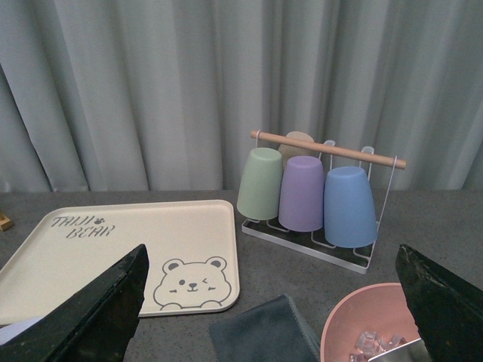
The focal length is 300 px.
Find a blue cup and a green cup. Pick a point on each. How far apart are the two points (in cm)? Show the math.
Blue cup: pixel (349, 211), depth ≈ 41.9 cm
Green cup: pixel (259, 194), depth ≈ 48.5 cm
Gap across the image ≈ 12.5 cm
Depth gap = 48.5 - 41.9 = 6.6 cm
Distance = √(gap across the image² + depth gap²) = √(12.5² + 6.6²) = 14.1 cm
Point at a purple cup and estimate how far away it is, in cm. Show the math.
Location: (300, 211)
Opposite edges: (300, 231), (303, 156)
Apparent size = √((303 - 300)² + (231 - 156)²) = 75 px
Actual size ≈ 11.7 cm
Distance from the camera = focal length · actual size / apparent size = 300 · 11.7 / 75 = 46.8 cm
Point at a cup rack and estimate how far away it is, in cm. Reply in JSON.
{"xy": [312, 244], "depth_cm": 51.4}
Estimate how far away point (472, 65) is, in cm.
58.2
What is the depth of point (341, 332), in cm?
31.2
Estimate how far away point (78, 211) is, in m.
0.627
